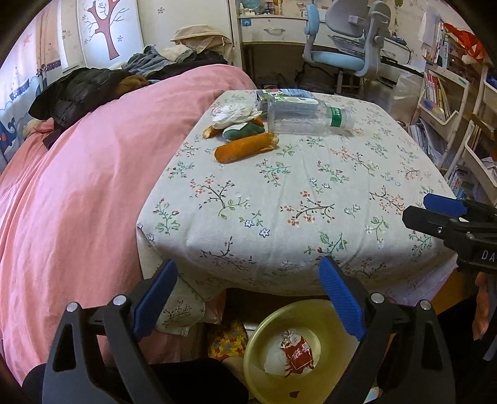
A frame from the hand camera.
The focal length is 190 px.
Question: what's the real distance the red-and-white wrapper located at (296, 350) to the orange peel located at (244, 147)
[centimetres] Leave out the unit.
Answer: 49.4

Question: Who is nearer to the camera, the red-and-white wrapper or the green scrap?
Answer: green scrap

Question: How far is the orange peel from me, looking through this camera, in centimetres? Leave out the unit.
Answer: 25.3

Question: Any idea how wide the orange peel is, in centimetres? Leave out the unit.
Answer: 2.8

